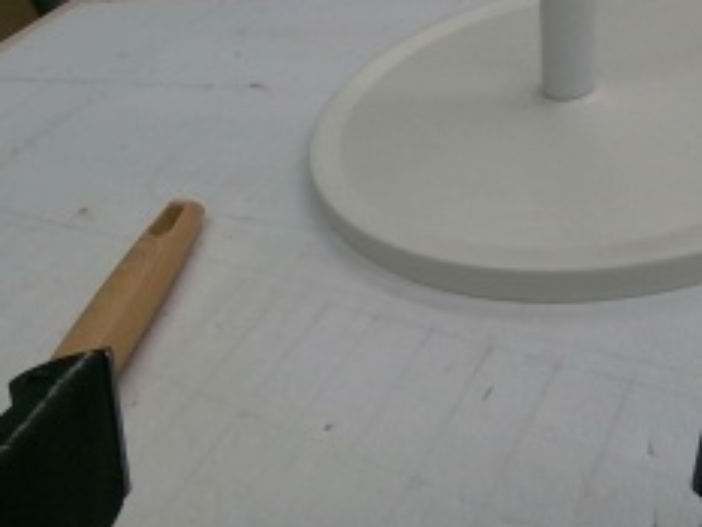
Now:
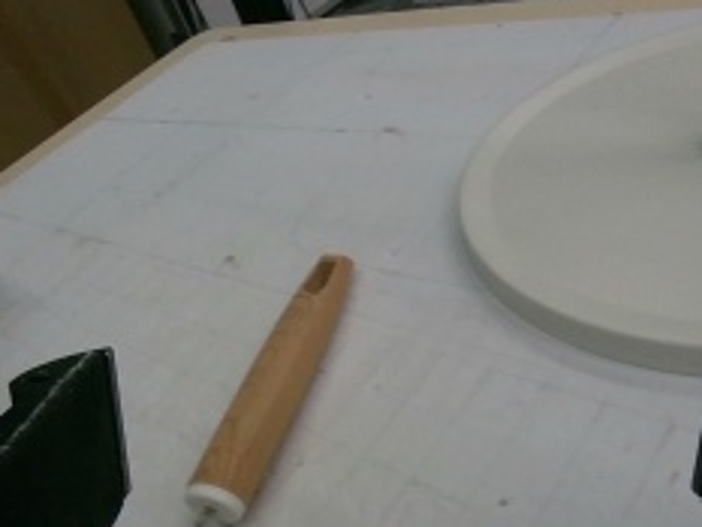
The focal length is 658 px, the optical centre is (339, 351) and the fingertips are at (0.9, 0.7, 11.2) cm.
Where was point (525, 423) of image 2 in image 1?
[356, 352]
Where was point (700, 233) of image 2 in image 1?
[530, 170]
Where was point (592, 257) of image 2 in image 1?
[430, 195]
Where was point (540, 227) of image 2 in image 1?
[384, 170]
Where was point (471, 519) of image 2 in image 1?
[296, 444]
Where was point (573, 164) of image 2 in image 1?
[421, 112]
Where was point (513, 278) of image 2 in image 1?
[358, 219]
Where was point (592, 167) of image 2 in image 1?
[437, 114]
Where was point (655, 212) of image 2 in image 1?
[490, 153]
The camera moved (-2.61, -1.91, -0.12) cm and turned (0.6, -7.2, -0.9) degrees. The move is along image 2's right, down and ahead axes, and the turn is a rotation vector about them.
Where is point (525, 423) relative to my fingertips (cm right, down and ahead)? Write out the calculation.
Same point in image 1: (356, 352)
Lens distortion: small
With the camera's turn undone = (356, 352) rotated by (-0.6, 7.2, 0.9) degrees = (439, 360)
Parallax in x = 439 - 525 = -86 px
Pixels from centre = 439 - 339 = 100 px
Depth = (focal length × move right - pixels from centre × move ahead) / parallax = (658 × (-2.61) - 100 × (-0.12)) / (-86) = (-1717.38 - (-12)) / (-86) = -1705.38 / (-86) = 19.8 cm
Right of the camera = (x - centre x) × depth / focal length = (525 - 339) × 19.8 / 658 = 5.6 cm
Down from the camera = (y - centre y) × depth / focal length = (423 - 351) × 19.8 / 658 = 2.2 cm
From the fingertips = (right, down, depth) - fingertips = (5.6, 2.2, 19.8) - (0.9, 0.7, 11.2) = (4.7, 1.5, 8.6) cm
Would closing now pinch that exact spot? no
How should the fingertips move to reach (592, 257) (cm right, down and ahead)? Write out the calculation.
Same point in image 1: (430, 195)
Lens distortion: small
With the camera's turn undone = (430, 195) rotated by (-0.6, 7.2, 0.9) degrees = (518, 200)
Parallax in x = 518 - 592 = -74 px
Pixels from centre = 518 - 339 = 179 px
Depth = (focal length × move right - pixels from centre × move ahead) / parallax = (658 × (-2.61) - 179 × (-0.12)) / (-74) = (-1717.38 - (-21.48)) / (-74) = -1695.9 / (-74) = 22.9 cm
Right of the camera = (x - centre x) × depth / focal length = (592 - 339) × 22.9 / 658 = 8.8 cm
Down from the camera = (y - centre y) × depth / focal length = (257 - 351) × 22.9 / 658 = -3.3 cm
From the fingertips = (right, down, depth) - fingertips = (8.8, -3.3, 22.9) - (0.9, 0.7, 11.2) = (7.9, -4.0, 11.7) cm
Would closing now pinch that exact spot? no
